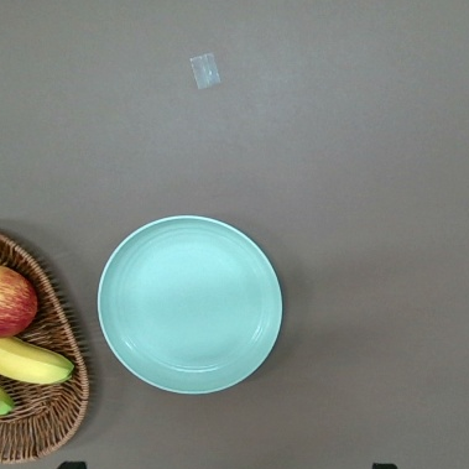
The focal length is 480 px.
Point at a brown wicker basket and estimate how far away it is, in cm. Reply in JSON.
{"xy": [47, 416], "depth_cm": 55.7}
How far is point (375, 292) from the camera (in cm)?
53.7
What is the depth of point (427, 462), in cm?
58.5
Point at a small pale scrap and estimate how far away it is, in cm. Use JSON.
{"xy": [203, 64], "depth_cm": 48.2}
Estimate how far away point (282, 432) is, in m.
0.58
